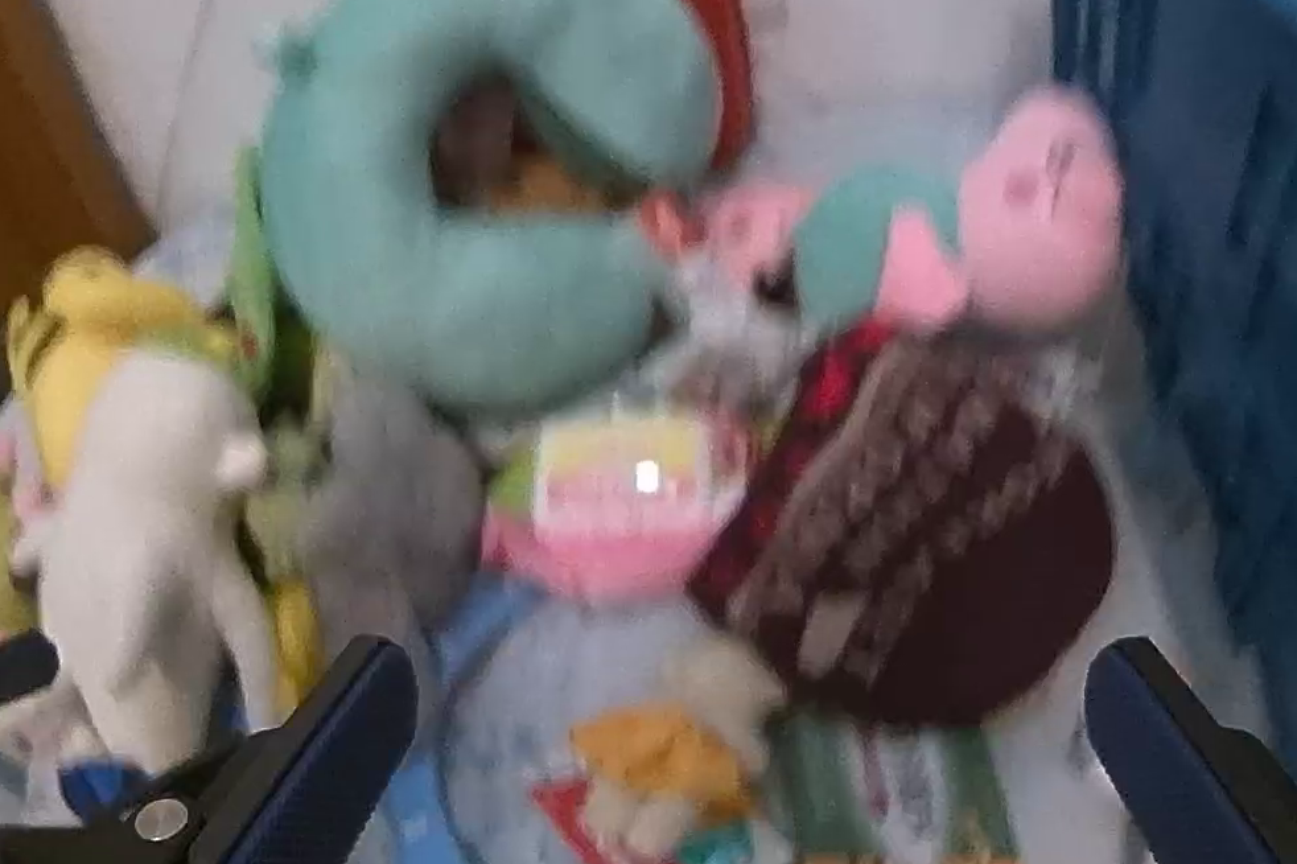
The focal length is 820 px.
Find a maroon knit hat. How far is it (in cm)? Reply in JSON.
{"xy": [918, 542], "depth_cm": 34.4}
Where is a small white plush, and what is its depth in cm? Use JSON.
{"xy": [148, 601], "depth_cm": 28.6}
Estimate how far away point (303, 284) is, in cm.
36.3
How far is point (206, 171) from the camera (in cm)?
83.0
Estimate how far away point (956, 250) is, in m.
0.376
